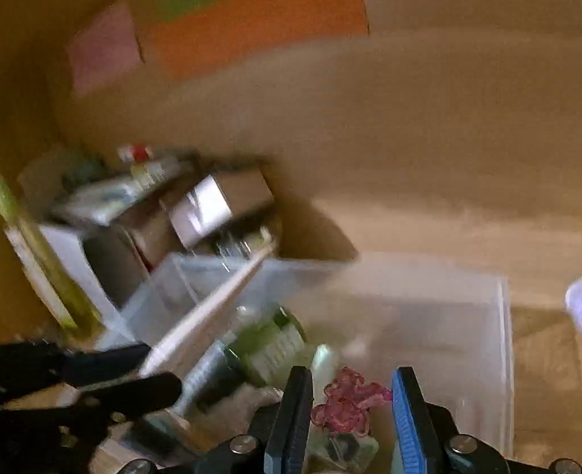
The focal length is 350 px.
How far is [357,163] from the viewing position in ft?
0.965

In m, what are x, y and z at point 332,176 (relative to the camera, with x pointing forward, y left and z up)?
(0.312, -0.036, 0.055)

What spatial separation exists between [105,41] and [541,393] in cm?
54.3

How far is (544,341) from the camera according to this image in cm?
20.5

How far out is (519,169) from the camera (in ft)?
0.748

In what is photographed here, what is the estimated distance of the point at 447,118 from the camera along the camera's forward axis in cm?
23.7

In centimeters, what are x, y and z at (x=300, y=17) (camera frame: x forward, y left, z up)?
(24.1, 0.0, 17.6)

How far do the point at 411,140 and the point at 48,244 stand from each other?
1.223 ft

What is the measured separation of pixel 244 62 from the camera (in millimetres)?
284

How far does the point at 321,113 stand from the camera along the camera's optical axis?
0.283m

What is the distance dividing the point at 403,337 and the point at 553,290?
0.152 m

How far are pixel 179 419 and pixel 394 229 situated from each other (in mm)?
240

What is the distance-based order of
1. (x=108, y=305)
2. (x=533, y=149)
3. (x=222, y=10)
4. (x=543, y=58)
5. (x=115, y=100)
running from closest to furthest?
1. (x=543, y=58)
2. (x=533, y=149)
3. (x=222, y=10)
4. (x=108, y=305)
5. (x=115, y=100)

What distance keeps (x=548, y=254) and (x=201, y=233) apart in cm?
31.2

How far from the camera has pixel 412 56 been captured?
0.224 meters

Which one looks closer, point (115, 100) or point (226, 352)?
point (226, 352)

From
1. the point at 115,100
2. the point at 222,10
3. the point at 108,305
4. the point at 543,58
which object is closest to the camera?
the point at 543,58

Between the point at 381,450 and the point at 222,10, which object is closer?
the point at 381,450

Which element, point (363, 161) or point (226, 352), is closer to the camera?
point (226, 352)

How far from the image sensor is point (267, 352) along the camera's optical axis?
0.226m

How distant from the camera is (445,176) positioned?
263mm

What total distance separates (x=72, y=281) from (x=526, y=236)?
0.468m

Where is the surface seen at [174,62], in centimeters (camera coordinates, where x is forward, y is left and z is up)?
(31.2, 12.3, 18.0)
